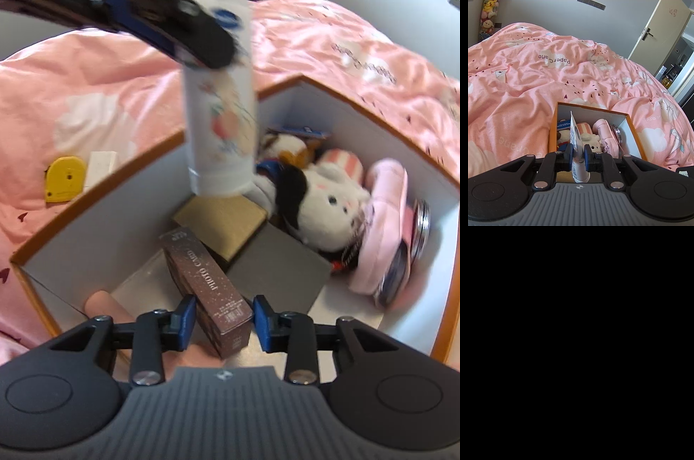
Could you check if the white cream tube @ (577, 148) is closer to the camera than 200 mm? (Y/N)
Y

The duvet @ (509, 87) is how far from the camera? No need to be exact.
370 mm

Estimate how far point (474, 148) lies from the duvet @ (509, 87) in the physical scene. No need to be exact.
227 mm

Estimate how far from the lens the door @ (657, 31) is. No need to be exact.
1633 mm

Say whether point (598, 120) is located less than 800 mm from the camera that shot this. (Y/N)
Y

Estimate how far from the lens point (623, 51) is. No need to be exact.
2028 mm

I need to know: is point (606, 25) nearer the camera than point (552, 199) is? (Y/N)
N

